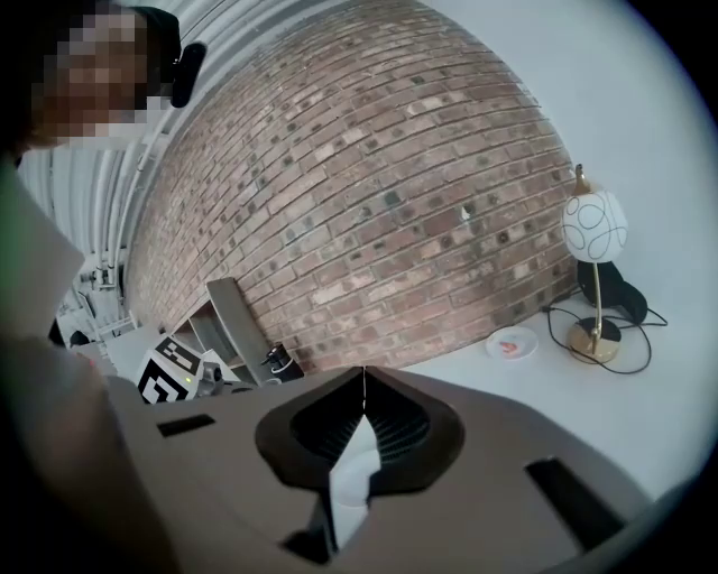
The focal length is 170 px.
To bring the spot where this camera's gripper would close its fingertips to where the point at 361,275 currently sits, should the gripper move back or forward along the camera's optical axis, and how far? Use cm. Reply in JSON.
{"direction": "forward", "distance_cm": 40.3}

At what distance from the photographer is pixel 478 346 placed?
0.464 metres

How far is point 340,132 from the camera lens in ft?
1.391

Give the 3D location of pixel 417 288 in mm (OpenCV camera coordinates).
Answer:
(156, 17, 489)

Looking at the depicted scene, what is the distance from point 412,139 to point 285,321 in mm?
738

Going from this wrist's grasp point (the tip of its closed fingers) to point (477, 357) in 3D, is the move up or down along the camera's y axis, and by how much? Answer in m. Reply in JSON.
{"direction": "down", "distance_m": 0.170}

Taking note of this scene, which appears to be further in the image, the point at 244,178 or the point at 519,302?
the point at 244,178

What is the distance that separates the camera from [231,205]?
0.542m

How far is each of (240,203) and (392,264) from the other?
2.006 ft

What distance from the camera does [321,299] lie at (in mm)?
552

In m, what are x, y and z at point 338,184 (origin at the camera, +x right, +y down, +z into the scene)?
(-0.080, -0.294, 0.463)

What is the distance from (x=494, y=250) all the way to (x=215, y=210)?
105.3 cm

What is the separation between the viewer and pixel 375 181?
0.443m

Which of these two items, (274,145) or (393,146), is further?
(274,145)

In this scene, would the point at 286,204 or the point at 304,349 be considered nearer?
the point at 286,204

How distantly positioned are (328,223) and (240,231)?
1.228ft

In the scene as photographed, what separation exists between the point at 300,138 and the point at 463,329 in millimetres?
825

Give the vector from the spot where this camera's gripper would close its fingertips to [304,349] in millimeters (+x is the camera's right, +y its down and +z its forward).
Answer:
(-227, 203, 506)

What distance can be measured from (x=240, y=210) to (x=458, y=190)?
751 mm

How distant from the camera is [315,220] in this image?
498 millimetres

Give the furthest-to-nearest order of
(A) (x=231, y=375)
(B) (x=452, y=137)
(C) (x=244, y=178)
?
(C) (x=244, y=178), (A) (x=231, y=375), (B) (x=452, y=137)

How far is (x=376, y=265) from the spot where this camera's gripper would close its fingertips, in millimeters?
406

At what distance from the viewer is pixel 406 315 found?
51.3 centimetres

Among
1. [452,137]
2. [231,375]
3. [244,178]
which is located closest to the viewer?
[452,137]

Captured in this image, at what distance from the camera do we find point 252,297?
0.607m

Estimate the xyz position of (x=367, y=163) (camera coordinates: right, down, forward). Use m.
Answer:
(0.007, -0.349, 0.435)

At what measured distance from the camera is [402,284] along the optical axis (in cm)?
49.4
